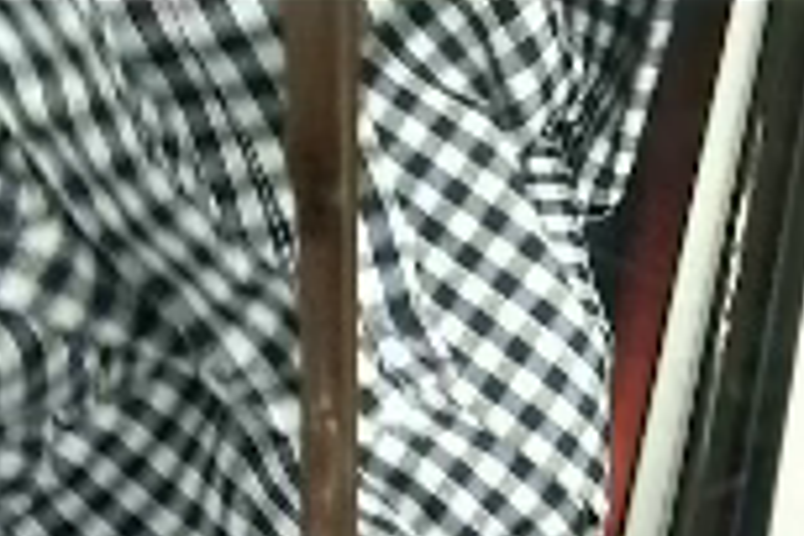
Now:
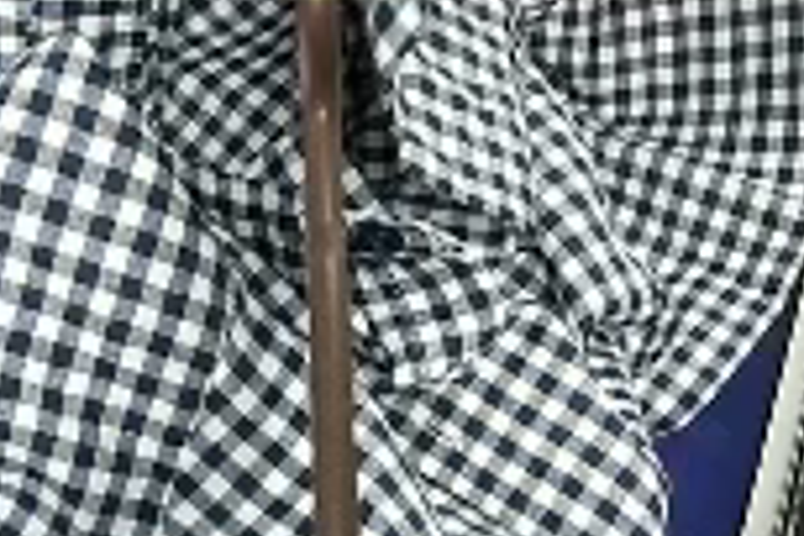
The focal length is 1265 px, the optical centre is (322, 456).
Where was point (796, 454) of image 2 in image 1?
[722, 250]
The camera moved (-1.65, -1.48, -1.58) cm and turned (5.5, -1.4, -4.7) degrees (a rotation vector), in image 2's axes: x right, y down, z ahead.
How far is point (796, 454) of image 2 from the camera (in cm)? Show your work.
Match in image 1: (722, 250)
Lens distortion: small
With the camera's turn undone = (722, 250) rotated by (-5.5, 1.4, 4.7) degrees = (763, 406)
Shift in y = 406 - 454 = -48 px
Pixels from centre = 406 - 456 = -50 px
Depth = (focal length * move down - pixels from centre * move ahead) / shift = (1265 * (-1.48) - (-50) * (-1.58)) / (-48) = (-1872.2 - 79) / (-48) = -1951.2 / (-48) = 40.6 cm
